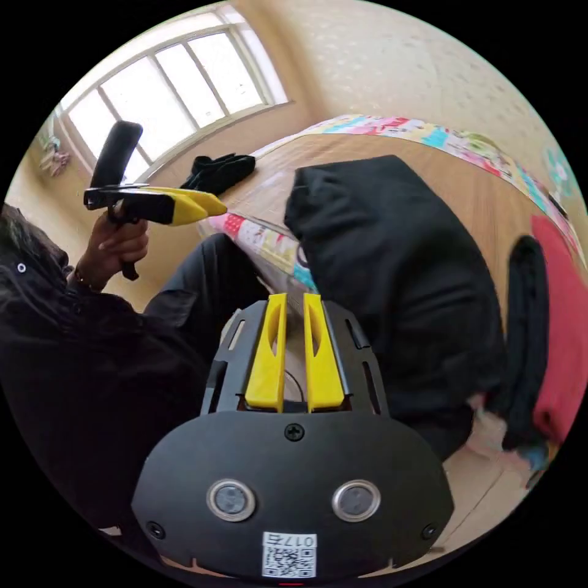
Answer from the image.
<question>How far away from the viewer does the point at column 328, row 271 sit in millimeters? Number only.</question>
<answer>264</answer>
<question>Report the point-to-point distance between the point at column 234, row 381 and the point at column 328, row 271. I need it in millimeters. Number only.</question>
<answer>229</answer>
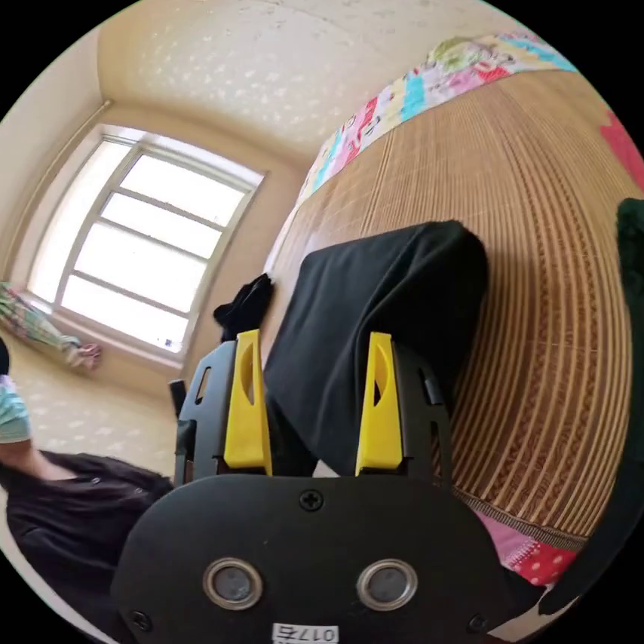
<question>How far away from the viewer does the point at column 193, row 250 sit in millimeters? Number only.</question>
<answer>1375</answer>
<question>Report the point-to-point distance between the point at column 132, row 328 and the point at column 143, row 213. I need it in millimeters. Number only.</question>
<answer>882</answer>
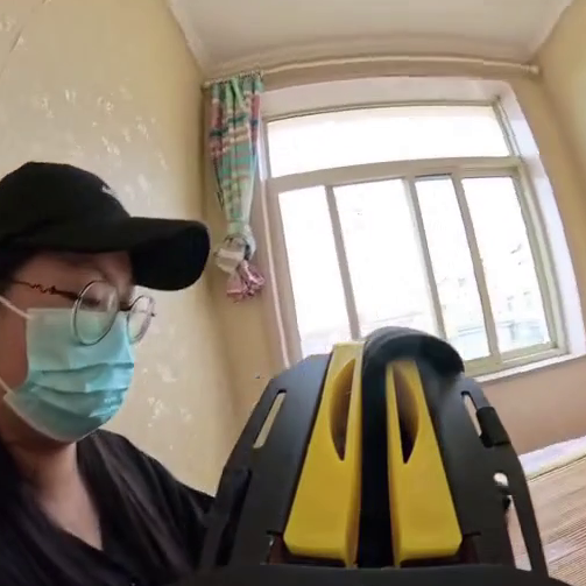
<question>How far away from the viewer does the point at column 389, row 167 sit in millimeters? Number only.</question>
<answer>1776</answer>
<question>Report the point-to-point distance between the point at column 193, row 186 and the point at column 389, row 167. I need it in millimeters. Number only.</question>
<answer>1052</answer>
